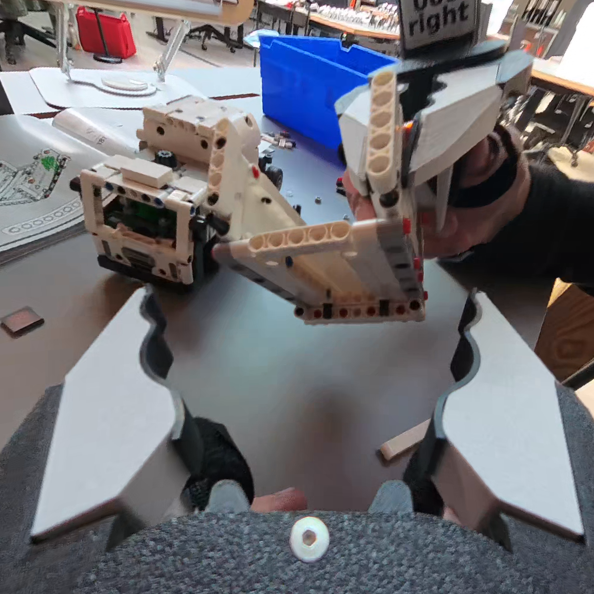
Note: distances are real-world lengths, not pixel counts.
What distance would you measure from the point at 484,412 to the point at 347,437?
0.125 meters

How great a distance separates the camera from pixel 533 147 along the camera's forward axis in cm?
292.8

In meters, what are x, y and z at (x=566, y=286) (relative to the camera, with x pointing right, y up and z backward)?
(0.615, 0.019, -0.699)

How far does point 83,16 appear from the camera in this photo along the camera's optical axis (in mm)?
3181

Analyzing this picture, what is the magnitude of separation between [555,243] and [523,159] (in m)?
0.087

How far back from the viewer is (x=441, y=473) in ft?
0.219

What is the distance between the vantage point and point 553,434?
0.065 metres

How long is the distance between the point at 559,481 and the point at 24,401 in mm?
227

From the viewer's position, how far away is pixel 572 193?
25.4 cm

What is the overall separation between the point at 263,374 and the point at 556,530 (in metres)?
0.169

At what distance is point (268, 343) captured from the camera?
0.225m

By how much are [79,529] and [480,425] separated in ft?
0.262

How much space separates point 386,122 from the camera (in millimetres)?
97

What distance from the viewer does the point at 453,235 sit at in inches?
8.25

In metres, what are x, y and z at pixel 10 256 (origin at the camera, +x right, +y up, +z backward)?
(-0.204, 0.027, -0.246)

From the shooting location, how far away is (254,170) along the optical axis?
0.144 meters

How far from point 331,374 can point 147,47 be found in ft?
15.909

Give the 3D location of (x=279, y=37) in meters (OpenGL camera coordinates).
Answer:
(-0.023, 0.394, -0.522)
